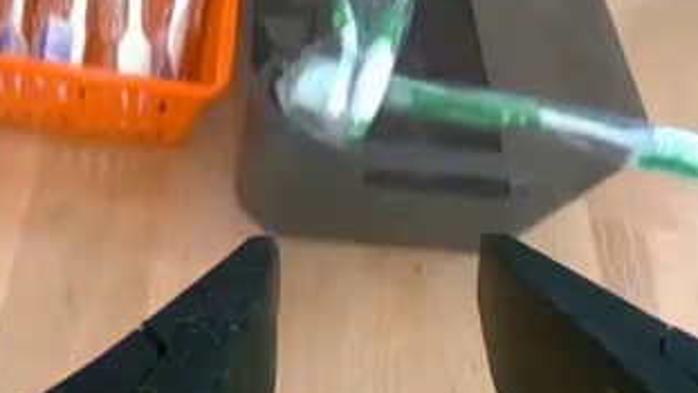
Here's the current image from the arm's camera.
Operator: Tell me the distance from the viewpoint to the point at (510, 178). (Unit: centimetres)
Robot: Roughly 24.4 centimetres.
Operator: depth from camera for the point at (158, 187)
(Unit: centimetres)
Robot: Roughly 28.1 centimetres.
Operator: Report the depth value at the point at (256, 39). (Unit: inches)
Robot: Roughly 13.0 inches.
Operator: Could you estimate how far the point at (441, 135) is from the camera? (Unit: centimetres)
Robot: Roughly 25.8 centimetres.
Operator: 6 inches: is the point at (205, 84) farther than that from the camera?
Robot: Yes.
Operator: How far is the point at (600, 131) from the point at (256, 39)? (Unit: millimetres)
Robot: Roughly 160 millimetres.
